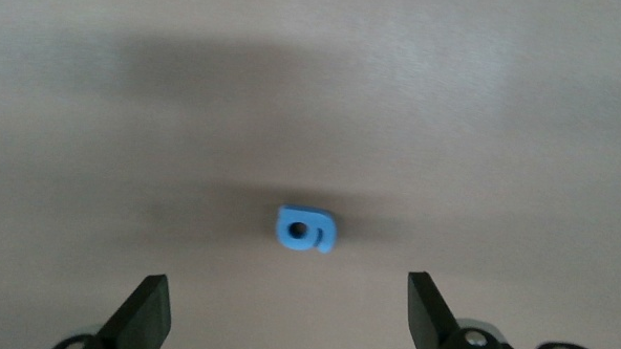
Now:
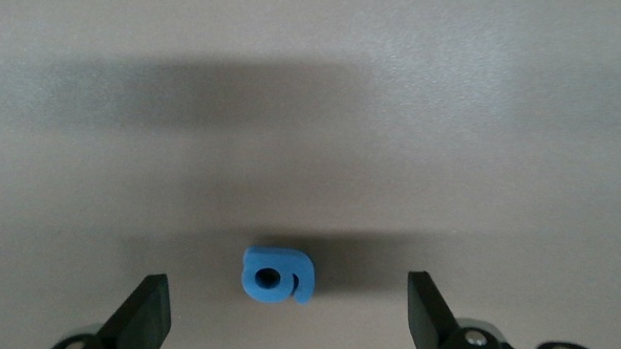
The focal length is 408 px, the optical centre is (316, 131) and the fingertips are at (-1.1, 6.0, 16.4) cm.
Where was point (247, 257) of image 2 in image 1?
[282, 212]
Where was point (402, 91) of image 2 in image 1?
[416, 88]
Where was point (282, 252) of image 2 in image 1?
[311, 210]
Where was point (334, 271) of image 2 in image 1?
[351, 228]
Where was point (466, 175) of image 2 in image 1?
[463, 160]
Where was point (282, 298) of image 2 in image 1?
[308, 246]
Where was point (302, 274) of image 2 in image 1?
[326, 228]
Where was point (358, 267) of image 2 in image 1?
[371, 226]
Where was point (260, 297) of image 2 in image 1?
[290, 244]
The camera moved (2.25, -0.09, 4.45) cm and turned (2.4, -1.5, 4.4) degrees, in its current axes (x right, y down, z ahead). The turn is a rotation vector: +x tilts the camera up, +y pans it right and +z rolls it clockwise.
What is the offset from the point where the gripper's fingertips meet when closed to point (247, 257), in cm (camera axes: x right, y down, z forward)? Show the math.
Same point in image 1: (282, 212)
Lens distortion: small
With the camera's turn undone = (282, 212) rotated by (-2.4, 1.5, -4.4) degrees = (299, 232)
Shift in x = 299 - 247 = 52 px
Pixels from centre = 299 - 316 = -17 px
Depth = (focal length * move right - pixels from centre * move ahead) / shift = (408 * 2.25 - (-17) * 4.45) / 52 = (918 - (-75.65)) / 52 = 993.65 / 52 = 19.1 cm
Right of the camera = (x - centre x) * depth / focal length = (247 - 316) * 19.1 / 408 = -3.2 cm
Down from the camera = (y - centre y) * depth / focal length = (257 - 131) * 19.1 / 408 = 5.9 cm
Offset = (right, down, depth) - fingertips = (-3.2, 5.9, 19.1) - (-1.1, 6.0, 16.4) = (-2.1, -0.1, 2.7) cm
If I closed now, would that point be between the fingertips? no
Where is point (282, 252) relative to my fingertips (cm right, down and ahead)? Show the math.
Same point in image 1: (311, 210)
Lens distortion: small
With the camera's turn undone = (311, 210) rotated by (-2.4, 1.5, -4.4) degrees = (328, 228)
Shift in x = 328 - 282 = 46 px
Pixels from centre = 328 - 316 = 12 px
Depth = (focal length * move right - pixels from centre * move ahead) / shift = (408 * 2.25 - 12 * 4.45) / 46 = (918 - 53.4) / 46 = 864.6 / 46 = 18.8 cm
Right of the camera = (x - centre x) * depth / focal length = (282 - 316) * 18.8 / 408 = -1.6 cm
Down from the camera = (y - centre y) * depth / focal length = (252 - 131) * 18.8 / 408 = 5.6 cm
Offset = (right, down, depth) - fingertips = (-1.6, 5.6, 18.8) - (-1.1, 6.0, 16.4) = (-0.5, -0.4, 2.4) cm
If I closed now, would that point be between the fingertips? no
